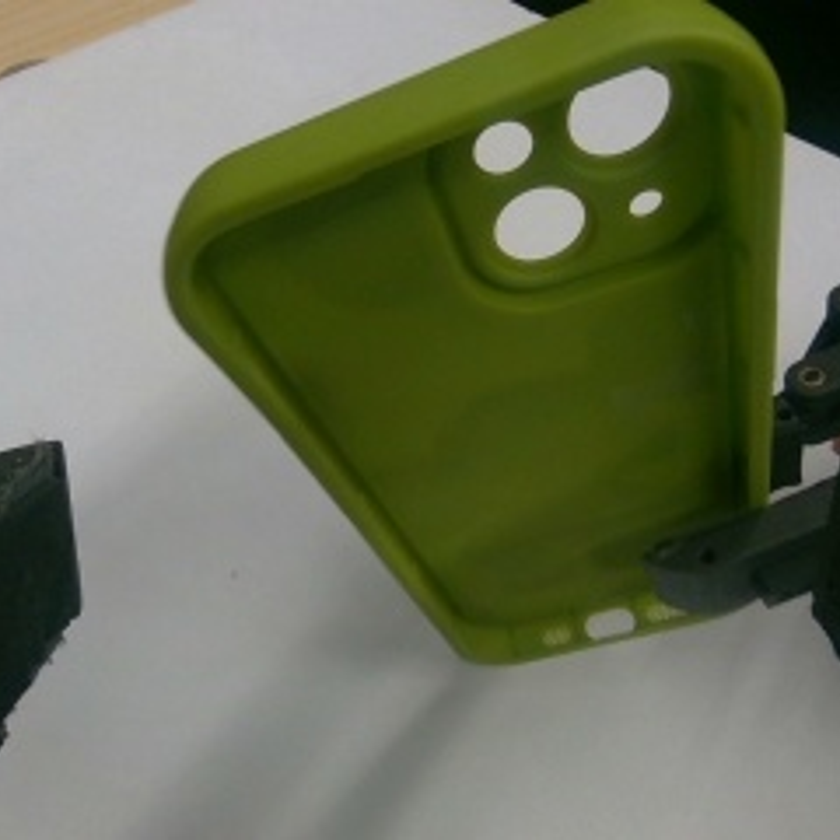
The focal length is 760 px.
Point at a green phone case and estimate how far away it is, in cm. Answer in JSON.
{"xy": [509, 369], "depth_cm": 13.4}
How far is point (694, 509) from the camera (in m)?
0.17
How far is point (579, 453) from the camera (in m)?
0.15
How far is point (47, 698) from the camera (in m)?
0.19
